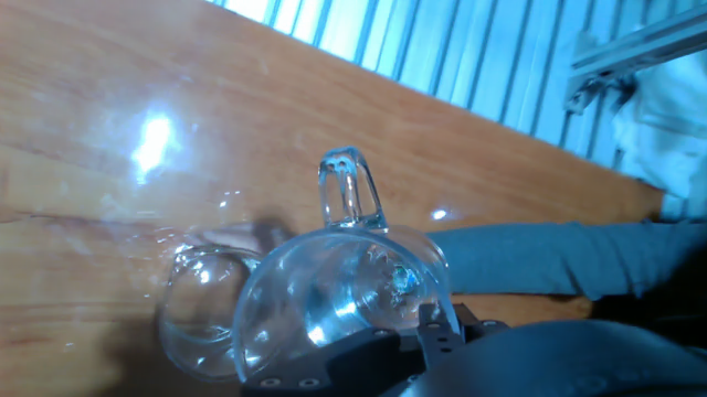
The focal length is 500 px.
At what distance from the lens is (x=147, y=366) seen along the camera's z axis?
1.323ft

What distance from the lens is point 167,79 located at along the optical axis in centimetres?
41.9

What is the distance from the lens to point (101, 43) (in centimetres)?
40.0

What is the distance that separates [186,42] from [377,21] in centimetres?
18.7

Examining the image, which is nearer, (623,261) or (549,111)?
(623,261)

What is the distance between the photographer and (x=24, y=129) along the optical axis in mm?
377

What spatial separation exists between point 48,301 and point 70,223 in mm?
61

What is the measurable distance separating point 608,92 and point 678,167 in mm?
146

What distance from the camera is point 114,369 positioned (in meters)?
0.394

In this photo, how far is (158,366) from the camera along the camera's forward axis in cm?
40.7

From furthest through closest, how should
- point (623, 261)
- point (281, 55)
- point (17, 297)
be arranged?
point (623, 261), point (281, 55), point (17, 297)

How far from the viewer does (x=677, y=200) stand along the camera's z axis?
2.183 feet

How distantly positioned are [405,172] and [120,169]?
0.259 meters

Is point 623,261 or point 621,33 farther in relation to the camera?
point 621,33

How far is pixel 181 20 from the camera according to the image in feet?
1.395

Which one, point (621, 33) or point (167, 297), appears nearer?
point (167, 297)

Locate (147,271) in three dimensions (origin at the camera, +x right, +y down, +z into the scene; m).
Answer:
(-0.173, 0.058, 0.406)

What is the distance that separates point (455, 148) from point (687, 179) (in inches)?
14.19

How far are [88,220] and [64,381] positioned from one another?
12.3 cm

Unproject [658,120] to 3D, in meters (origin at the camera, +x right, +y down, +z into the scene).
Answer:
(0.370, -0.099, 0.622)

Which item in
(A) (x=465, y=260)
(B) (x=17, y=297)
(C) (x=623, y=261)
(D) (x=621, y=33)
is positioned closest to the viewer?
(B) (x=17, y=297)

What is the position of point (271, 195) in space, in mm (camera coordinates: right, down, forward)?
(-81, -4, 450)

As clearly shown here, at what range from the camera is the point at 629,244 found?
54.6 centimetres
